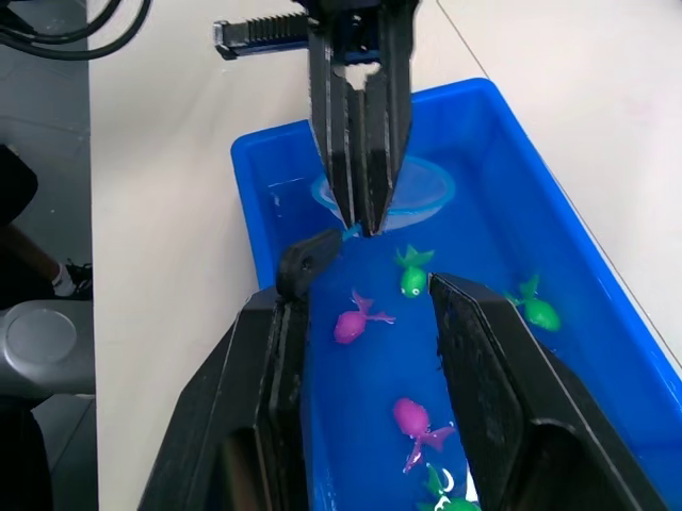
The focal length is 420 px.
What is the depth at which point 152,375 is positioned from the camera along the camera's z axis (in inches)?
10.73

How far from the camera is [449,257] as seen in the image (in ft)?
0.94

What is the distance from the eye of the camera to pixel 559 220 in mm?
239

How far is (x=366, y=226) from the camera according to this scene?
0.434ft

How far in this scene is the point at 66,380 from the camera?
36.7cm

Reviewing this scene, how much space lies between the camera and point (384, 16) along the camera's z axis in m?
0.13

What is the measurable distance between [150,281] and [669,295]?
1.188 feet

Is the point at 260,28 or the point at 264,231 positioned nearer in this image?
the point at 260,28

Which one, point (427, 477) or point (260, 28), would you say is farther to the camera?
point (427, 477)

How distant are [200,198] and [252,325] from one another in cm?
28.8

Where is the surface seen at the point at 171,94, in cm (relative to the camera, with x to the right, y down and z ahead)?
(-16.1, -15.1, 39.5)

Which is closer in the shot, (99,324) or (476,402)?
(476,402)

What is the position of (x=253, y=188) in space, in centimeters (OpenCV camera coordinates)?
(-5.4, -4.0, 26.0)

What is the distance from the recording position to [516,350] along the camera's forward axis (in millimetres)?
64

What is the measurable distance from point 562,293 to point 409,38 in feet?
0.61

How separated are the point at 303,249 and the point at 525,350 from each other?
0.04 meters

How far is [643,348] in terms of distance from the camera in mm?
201

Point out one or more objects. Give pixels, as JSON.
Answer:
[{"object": "net", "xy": [411, 193]}]
